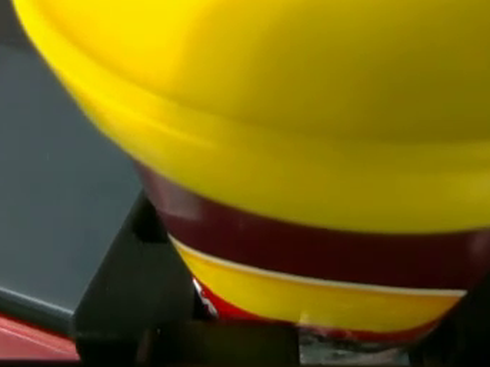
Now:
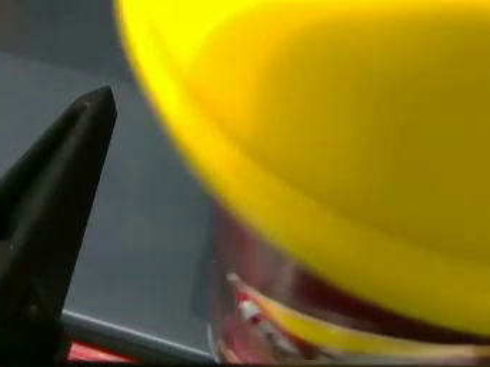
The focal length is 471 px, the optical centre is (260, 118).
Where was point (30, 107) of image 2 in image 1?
[38, 104]
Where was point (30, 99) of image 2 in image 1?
[38, 95]
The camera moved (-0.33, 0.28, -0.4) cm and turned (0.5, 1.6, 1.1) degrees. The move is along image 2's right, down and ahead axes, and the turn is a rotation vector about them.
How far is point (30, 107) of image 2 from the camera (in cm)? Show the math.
Same point in image 1: (38, 104)
Lens distortion: small
Corrected for the turn = (38, 104) rotated by (-0.5, -1.6, -1.1) degrees = (22, 112)
Disparity in x = 22 − 30 = -8 px, too small to triangulate
Depth by eye ≈ 27.9 cm
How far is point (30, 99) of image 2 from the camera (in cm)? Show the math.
Same point in image 1: (38, 95)
Lens distortion: small
Corrected for the turn = (38, 95) rotated by (-0.5, -1.6, -1.1) degrees = (21, 103)
Disparity in x = 21 − 30 = -9 px, too small to triangulate
Depth by eye ≈ 28.3 cm
